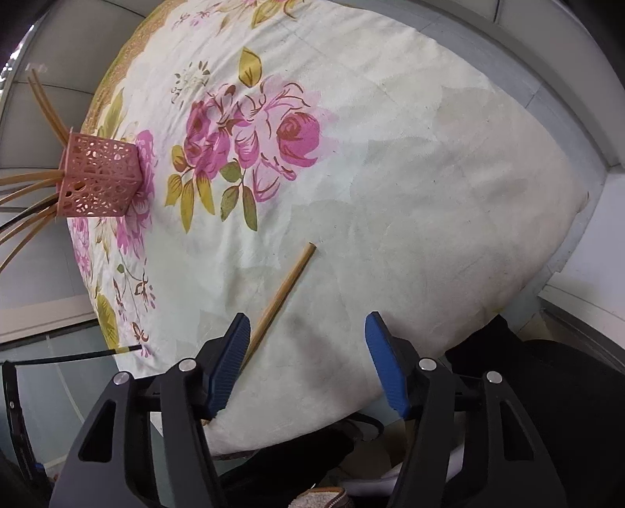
1. Please estimate how far point (282, 376) lies from point (206, 415).
(a) 16.8 inches
(b) 8.4 inches
(c) 4.2 inches
(c)
2. What depth does the camera see point (206, 415) at?
(a) 1.6 inches
(b) 1.1 inches
(c) 2.3 inches
(c)
3. Depth of point (418, 351) from the viewer?
(a) 8.5 inches
(b) 2.7 inches
(c) 4.8 inches
(d) 15.3 inches
(c)
4. which is deeper point (282, 376) or point (391, 79)
(a) point (391, 79)
(b) point (282, 376)
(b)
